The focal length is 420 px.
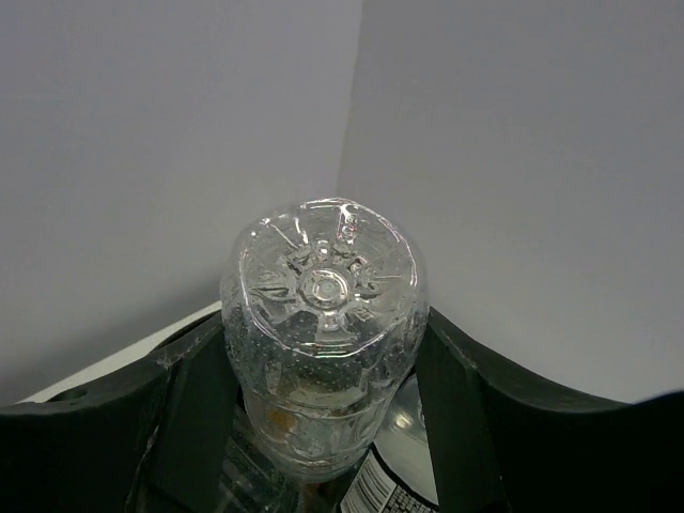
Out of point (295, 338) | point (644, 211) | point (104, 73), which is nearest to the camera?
point (295, 338)

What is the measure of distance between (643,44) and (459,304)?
1.166ft

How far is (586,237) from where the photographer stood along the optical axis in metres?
0.426

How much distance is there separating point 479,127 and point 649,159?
0.167 metres

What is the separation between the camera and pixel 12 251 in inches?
15.11

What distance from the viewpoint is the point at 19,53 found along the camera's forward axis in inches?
12.12

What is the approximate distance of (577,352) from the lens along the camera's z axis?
481mm

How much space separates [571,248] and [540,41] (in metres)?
0.207

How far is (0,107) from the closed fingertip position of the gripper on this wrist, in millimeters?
335

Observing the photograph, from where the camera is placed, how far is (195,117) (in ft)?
1.399

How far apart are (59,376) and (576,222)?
1.995 feet

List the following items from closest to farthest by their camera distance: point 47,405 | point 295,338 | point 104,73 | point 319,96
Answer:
point 47,405
point 295,338
point 104,73
point 319,96

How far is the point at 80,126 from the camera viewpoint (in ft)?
1.186

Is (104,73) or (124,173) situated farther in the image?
(124,173)

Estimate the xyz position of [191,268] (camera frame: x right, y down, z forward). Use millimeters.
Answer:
(-196, 12, 543)

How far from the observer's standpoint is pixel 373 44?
0.525 metres

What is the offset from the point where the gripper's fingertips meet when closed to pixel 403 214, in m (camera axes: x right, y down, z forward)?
(0.090, -0.084, 0.456)

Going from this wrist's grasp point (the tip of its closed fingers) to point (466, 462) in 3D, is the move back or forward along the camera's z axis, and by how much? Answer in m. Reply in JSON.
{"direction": "back", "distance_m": 0.064}

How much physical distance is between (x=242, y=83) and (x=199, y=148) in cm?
8.1

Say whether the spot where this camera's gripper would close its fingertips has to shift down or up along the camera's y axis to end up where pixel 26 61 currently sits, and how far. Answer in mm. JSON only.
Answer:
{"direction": "up", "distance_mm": 168}

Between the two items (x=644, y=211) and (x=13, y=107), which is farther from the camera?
(x=644, y=211)

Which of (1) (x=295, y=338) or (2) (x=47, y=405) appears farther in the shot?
(1) (x=295, y=338)

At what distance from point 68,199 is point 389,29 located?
15.78 inches

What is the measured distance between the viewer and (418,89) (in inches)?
20.00

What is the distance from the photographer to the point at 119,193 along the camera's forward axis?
0.420m

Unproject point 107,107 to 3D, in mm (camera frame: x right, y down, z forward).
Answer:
(-208, -134, 367)

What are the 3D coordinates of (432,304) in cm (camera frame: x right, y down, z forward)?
(13.2, 6.6, 63.1)
